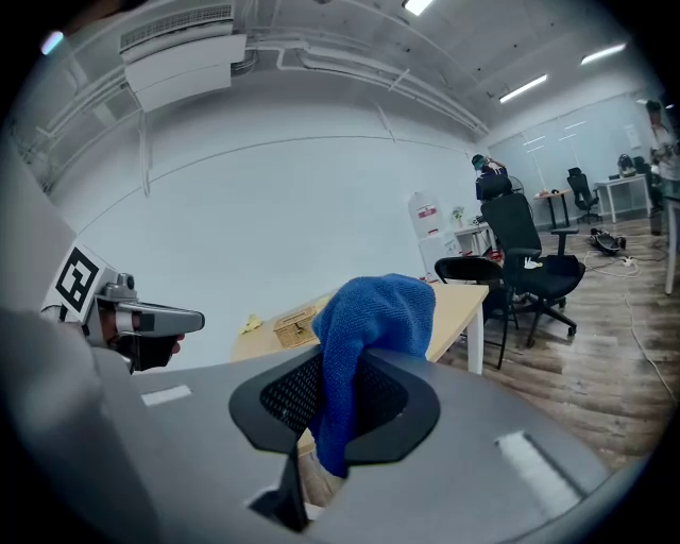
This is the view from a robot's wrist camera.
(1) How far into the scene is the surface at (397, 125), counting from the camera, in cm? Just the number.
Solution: 177.2
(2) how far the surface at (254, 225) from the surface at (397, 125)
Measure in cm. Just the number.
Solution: 236.1
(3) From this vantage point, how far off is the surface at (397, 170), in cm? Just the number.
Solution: 167.2
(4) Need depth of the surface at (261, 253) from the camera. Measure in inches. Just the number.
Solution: 44.1
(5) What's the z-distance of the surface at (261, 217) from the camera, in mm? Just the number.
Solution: 1122
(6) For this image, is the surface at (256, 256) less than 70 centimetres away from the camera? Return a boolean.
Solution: false
